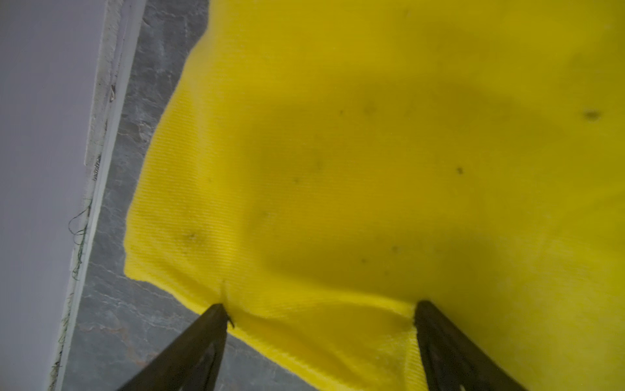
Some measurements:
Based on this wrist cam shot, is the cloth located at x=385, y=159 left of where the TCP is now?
No.
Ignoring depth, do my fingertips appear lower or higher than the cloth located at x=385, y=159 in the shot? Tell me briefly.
The fingertips are lower in the shot.
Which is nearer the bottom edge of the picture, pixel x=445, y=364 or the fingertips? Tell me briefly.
Pixel x=445, y=364 is nearer the bottom of the picture than the fingertips.
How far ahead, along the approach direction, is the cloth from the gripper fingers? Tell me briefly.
0.9 in along the approach axis.
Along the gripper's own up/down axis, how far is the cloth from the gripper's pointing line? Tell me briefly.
Looks like 2.3 in up.
